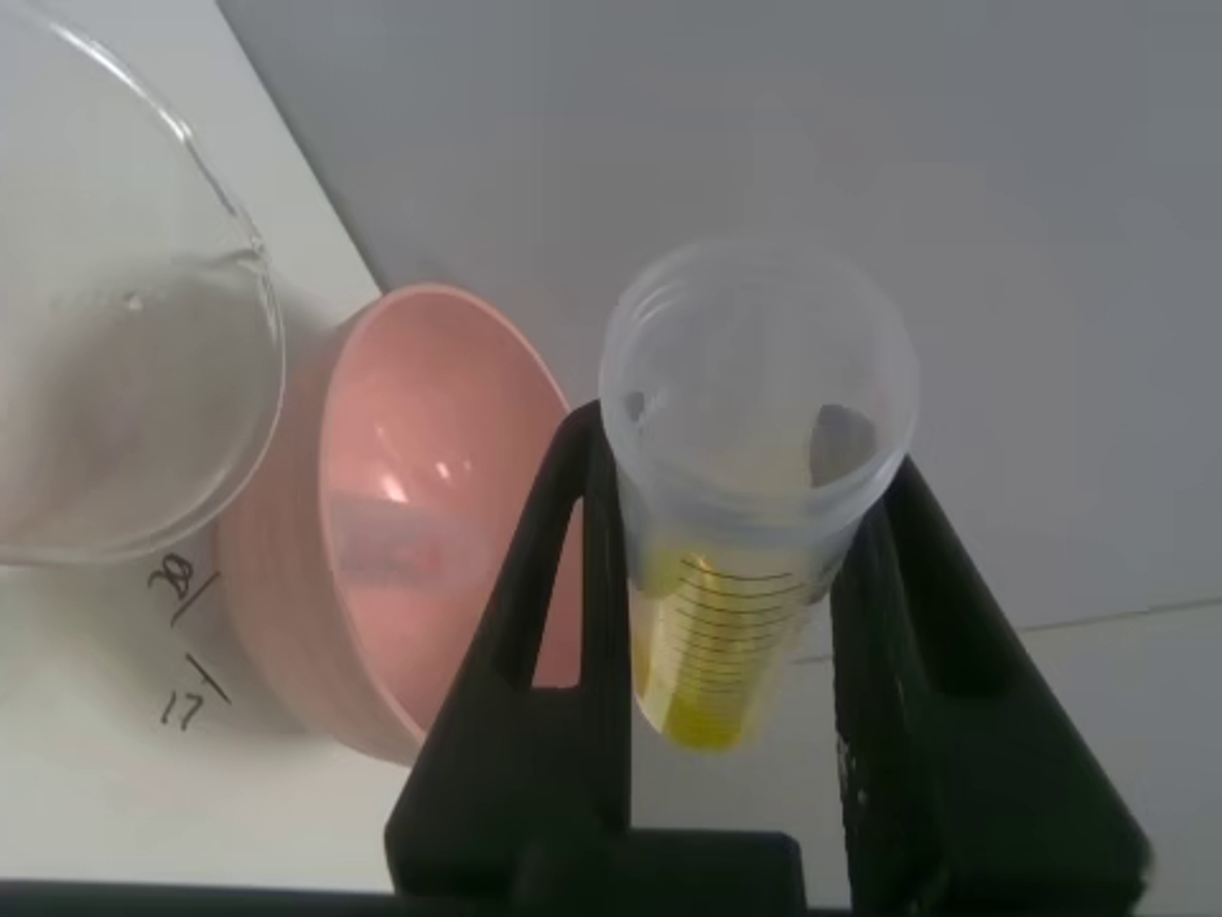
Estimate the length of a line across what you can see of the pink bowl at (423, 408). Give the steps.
Physical size ≈ 13.5 cm
Opposite edges: (285, 704), (484, 305)
Size in pixels = √((484 - 285)² + (704 - 305)²) = 446 px
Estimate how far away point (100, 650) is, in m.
0.205
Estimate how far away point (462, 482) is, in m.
0.306
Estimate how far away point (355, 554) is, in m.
0.273
